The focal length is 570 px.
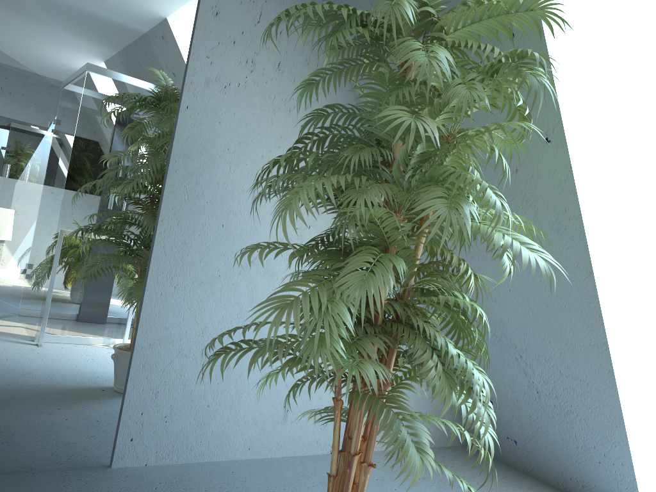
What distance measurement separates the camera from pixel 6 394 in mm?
2129

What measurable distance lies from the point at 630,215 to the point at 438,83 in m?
1.03

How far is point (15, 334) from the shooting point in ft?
6.97

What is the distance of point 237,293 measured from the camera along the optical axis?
2.61m

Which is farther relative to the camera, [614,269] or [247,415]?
[247,415]

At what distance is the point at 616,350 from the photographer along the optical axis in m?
2.40

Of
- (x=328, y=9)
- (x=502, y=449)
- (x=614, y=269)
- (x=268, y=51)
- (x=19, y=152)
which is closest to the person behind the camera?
(x=328, y=9)

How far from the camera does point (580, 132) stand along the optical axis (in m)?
2.11

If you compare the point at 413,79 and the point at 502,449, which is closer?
the point at 413,79

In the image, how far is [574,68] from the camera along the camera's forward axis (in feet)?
6.72

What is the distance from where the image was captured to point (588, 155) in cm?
215

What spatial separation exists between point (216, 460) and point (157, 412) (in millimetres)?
397

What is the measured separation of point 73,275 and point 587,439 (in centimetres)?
244

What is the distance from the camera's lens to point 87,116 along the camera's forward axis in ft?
7.21

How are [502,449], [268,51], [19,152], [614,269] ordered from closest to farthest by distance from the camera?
[19,152]
[614,269]
[268,51]
[502,449]

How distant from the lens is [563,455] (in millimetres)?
2942

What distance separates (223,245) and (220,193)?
235 millimetres

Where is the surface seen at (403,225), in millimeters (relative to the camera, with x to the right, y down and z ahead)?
(273, -75, 2046)

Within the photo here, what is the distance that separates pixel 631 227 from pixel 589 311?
399 mm

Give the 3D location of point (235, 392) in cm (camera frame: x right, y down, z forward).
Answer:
(-43, 68, 266)

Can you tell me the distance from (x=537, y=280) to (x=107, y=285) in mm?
1824

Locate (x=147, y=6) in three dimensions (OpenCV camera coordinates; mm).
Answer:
(-727, -962, 2283)
